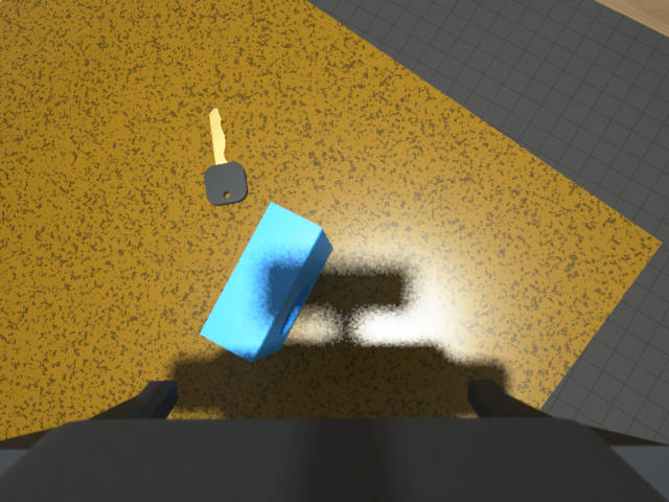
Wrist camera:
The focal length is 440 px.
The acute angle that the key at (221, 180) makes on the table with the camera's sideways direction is 81°.
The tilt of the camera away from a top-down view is 9°.
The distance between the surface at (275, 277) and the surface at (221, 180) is 0.092 metres.
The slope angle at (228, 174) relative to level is 0°.
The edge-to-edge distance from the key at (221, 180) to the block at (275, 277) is 0.033 metres.
